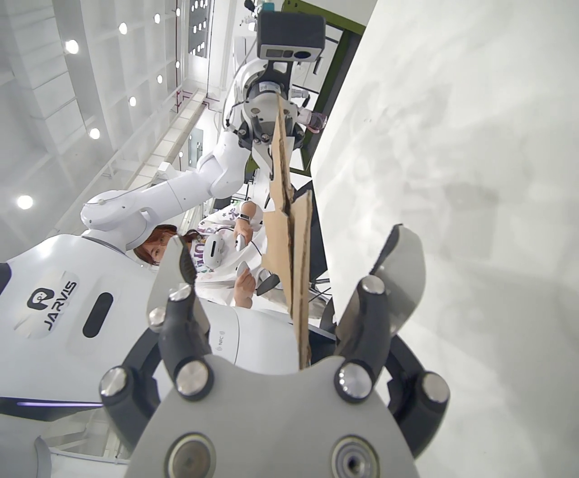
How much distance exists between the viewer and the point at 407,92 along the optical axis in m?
0.296

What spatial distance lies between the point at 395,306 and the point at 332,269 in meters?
0.385

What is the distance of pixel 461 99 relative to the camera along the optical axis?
214 millimetres

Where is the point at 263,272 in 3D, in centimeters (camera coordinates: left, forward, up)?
(10.5, 97.0, -21.4)

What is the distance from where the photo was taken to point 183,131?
558.4 cm

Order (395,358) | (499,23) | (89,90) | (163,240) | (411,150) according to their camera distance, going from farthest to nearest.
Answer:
(89,90) > (163,240) > (411,150) > (499,23) > (395,358)

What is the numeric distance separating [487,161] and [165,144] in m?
6.651

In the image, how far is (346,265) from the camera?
0.401 m

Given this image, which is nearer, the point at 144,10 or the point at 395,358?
the point at 395,358

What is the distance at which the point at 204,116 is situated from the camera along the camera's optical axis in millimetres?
5623

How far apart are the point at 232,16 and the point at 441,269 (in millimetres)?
6591

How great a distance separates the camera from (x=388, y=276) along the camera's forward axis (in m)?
0.082

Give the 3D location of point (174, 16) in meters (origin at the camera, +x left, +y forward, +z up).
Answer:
(2.750, 4.883, 5.077)

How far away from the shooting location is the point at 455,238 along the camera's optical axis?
20.5 centimetres

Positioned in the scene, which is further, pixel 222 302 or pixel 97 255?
pixel 222 302

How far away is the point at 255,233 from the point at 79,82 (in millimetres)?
4988

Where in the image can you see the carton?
(290, 235)

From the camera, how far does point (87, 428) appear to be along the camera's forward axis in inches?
123.02
